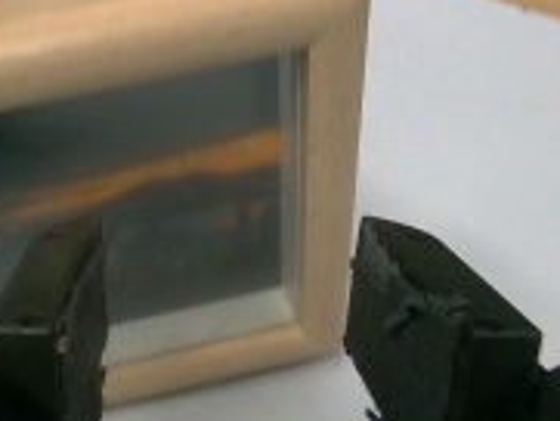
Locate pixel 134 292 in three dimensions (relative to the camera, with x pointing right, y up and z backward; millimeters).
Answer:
(-41, -23, -185)

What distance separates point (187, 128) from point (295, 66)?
0.092 ft

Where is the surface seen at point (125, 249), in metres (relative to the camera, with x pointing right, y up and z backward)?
(-0.041, -0.010, -0.174)

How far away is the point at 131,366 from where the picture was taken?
0.634 ft

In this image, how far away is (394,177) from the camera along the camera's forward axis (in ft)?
0.903

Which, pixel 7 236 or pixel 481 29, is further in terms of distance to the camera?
pixel 481 29

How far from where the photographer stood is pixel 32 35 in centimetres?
12.7

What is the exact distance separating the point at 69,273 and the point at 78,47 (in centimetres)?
6.3

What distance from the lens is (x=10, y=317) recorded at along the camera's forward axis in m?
0.073

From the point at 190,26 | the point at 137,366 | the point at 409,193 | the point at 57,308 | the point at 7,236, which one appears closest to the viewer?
the point at 57,308

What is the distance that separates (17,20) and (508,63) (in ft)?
0.836

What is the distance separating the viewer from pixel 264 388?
0.686 feet

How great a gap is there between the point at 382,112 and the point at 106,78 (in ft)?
0.609

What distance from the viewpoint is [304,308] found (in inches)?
7.82

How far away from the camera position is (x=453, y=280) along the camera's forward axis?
0.077 metres

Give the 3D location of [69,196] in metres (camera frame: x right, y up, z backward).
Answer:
(-0.051, 0.004, -0.158)

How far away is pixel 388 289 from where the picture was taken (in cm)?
8.2

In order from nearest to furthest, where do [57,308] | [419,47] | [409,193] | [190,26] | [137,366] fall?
[57,308] → [190,26] → [137,366] → [409,193] → [419,47]

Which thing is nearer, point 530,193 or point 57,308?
point 57,308

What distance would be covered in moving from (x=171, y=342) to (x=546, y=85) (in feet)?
0.696

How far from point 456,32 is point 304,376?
0.676 feet

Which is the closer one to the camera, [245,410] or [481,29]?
[245,410]

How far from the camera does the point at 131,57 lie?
5.28 inches
